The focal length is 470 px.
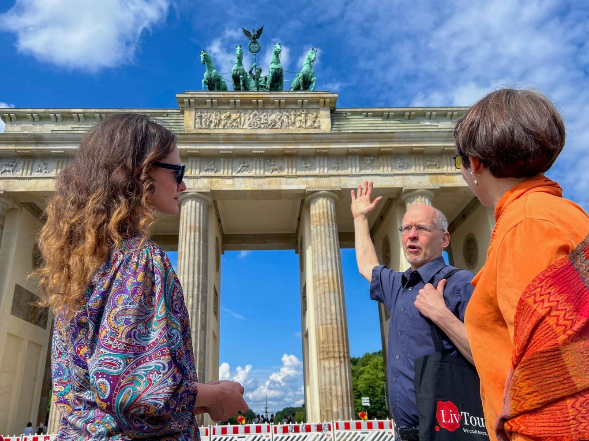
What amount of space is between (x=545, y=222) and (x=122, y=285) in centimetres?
137

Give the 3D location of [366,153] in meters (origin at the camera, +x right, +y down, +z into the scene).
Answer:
(3.02, -2.82, 19.58)

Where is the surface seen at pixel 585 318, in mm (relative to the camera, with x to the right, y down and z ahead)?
(768, 260, 1248)

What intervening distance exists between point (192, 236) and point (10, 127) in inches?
392

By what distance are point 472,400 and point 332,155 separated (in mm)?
17780

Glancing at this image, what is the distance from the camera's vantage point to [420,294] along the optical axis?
2750 millimetres

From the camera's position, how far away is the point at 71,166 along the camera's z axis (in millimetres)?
2088

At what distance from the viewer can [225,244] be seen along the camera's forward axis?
2594 cm

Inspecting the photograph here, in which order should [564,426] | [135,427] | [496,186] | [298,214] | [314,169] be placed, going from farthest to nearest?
1. [298,214]
2. [314,169]
3. [496,186]
4. [135,427]
5. [564,426]

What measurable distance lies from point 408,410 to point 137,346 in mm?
1802

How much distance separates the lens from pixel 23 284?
1942cm

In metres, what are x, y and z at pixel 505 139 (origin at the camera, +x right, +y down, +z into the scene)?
(0.73, -0.28, 1.63)

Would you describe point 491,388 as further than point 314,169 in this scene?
No

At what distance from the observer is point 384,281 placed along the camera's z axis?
136 inches

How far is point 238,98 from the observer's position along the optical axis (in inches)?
806

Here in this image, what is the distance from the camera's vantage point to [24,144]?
1855 centimetres

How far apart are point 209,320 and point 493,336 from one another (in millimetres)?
17765

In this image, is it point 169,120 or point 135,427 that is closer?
point 135,427

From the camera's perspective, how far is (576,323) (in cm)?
124

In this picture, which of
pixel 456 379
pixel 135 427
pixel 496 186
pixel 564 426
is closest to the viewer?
pixel 564 426

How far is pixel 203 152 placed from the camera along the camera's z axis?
19.0 metres

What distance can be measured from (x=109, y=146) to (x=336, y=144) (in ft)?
58.3
